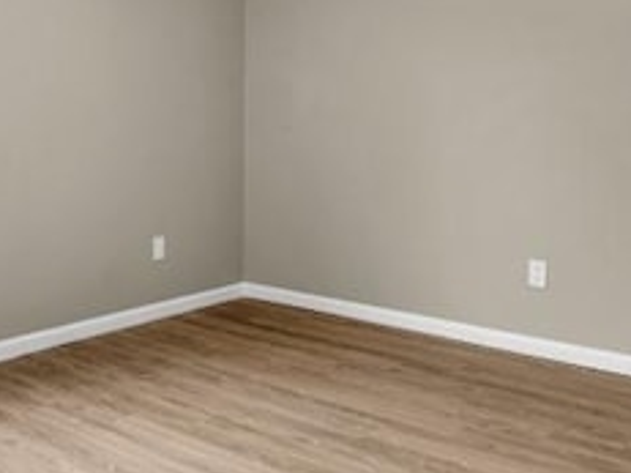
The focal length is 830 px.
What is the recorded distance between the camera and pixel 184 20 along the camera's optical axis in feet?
15.5

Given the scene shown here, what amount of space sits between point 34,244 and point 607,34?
2.91 meters

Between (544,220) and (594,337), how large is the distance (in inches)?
22.6

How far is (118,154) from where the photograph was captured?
4.43 meters

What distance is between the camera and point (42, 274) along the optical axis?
4077 mm

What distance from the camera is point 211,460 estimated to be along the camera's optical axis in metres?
2.99

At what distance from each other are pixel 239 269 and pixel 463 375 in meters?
1.85

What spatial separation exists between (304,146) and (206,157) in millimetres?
603

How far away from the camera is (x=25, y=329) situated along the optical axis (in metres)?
4.03

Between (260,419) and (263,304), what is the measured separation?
1846mm

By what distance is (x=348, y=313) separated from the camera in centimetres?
495

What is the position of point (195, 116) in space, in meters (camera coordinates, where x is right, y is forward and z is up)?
(-0.74, 4.90, 0.73)

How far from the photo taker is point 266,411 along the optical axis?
3472 mm

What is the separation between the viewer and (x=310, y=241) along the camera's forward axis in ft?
16.6

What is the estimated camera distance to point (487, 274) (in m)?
4.43

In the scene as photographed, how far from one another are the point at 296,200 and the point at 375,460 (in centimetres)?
227

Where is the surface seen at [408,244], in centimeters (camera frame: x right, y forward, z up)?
(48, 467, -2)

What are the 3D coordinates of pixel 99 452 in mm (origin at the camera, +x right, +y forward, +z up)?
(-778, 2990, -753)
